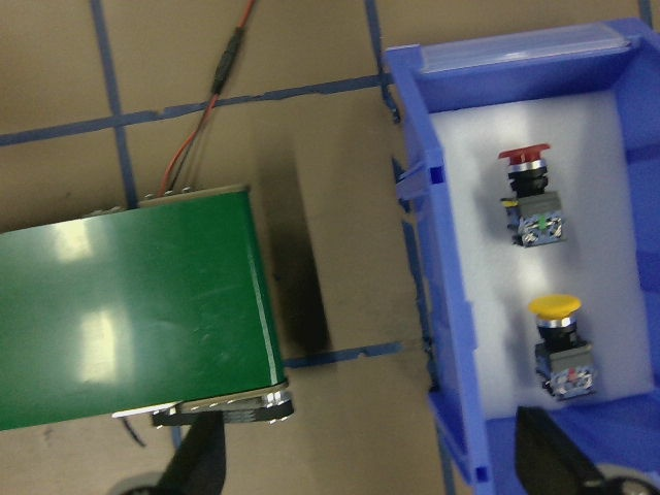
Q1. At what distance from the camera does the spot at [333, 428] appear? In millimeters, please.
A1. 439

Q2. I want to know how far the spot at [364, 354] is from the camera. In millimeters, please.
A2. 435

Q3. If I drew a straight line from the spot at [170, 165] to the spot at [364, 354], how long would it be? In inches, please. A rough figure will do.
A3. 10

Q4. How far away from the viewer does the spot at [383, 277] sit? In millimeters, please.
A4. 432

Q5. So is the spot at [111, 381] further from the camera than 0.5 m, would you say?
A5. No

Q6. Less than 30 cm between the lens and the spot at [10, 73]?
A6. No

